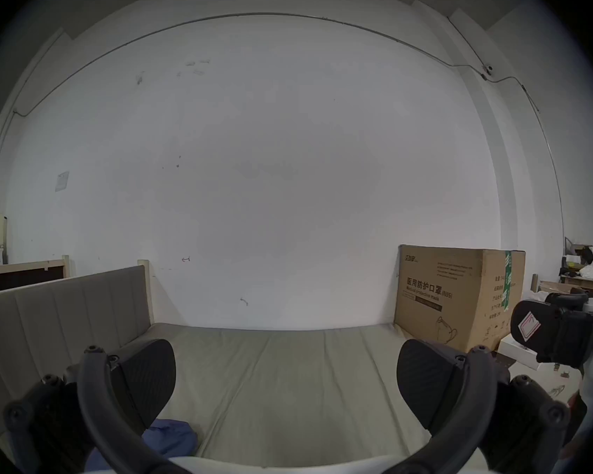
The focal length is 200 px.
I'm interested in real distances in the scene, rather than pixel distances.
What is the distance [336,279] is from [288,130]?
91.5cm

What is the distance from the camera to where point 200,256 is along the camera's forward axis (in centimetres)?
100.0

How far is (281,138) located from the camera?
42.13 inches

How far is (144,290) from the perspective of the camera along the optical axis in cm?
87.9

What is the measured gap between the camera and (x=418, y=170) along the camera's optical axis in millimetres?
1174

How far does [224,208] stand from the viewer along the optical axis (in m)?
1.022

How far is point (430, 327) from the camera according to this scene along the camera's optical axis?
2.560 feet

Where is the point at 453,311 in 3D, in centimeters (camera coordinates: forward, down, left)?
(65.7, 30.9, -69.1)

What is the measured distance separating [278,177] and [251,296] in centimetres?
66.7

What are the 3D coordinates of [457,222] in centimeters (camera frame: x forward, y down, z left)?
(120.2, -13.1, -123.0)

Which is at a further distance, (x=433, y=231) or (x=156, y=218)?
(x=433, y=231)

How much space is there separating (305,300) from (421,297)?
25.29 inches

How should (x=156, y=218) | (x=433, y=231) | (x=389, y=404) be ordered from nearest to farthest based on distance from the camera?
1. (x=389, y=404)
2. (x=156, y=218)
3. (x=433, y=231)

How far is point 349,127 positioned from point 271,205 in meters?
0.714

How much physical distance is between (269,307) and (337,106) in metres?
1.317

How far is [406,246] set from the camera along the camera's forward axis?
1081 millimetres

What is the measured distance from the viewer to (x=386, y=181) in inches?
44.91

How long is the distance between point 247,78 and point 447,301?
1.726m

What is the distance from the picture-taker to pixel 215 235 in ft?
3.323

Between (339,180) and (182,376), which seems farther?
(339,180)

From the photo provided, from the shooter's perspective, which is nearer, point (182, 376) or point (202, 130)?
point (182, 376)

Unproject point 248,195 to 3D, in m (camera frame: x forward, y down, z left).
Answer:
(1.040, -0.228, 0.256)

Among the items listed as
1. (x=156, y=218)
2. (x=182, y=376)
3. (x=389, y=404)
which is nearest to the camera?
(x=389, y=404)
